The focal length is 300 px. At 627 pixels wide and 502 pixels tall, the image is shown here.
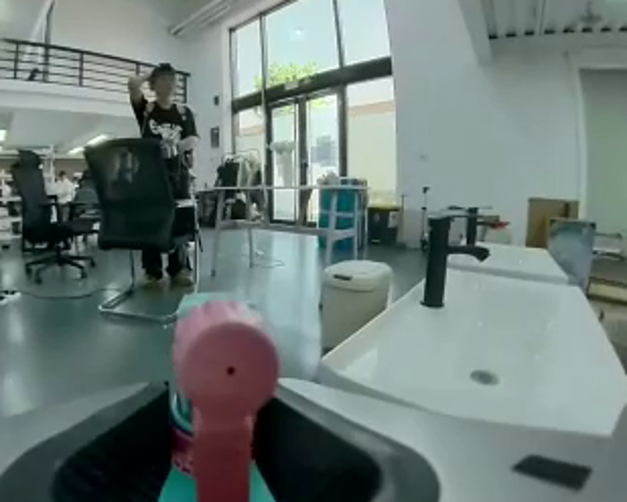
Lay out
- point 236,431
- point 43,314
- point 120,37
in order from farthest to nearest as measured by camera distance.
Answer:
point 120,37, point 43,314, point 236,431

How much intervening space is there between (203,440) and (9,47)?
603.9cm

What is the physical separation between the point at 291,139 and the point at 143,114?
364.8 centimetres

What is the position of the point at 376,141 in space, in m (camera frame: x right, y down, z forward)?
(0.971, -1.578, 4.532)

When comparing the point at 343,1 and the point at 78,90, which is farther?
the point at 343,1

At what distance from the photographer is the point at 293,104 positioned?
5005mm

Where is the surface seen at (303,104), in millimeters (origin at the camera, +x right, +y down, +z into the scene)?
(-69, -2429, 4921)

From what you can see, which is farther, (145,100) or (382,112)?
(382,112)

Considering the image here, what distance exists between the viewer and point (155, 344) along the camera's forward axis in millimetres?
1238

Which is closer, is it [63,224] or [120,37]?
[63,224]

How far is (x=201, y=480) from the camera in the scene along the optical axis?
0.248ft

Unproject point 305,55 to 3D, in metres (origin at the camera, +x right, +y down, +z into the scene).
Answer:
(0.038, -3.214, 4.676)

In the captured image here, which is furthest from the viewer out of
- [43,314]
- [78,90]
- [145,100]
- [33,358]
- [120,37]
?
[120,37]

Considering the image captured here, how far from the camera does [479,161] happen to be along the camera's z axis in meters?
3.808

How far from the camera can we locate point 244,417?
0.076m

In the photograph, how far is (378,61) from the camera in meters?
4.196

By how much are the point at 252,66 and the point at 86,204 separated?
171.70 inches

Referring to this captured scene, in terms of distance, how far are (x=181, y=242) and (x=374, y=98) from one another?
12.989 feet

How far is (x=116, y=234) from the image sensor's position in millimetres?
1363

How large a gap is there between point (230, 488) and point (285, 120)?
5580 millimetres

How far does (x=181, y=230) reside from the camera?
155.6 centimetres

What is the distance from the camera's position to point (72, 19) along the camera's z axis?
3.209 meters

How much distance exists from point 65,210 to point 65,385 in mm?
2154
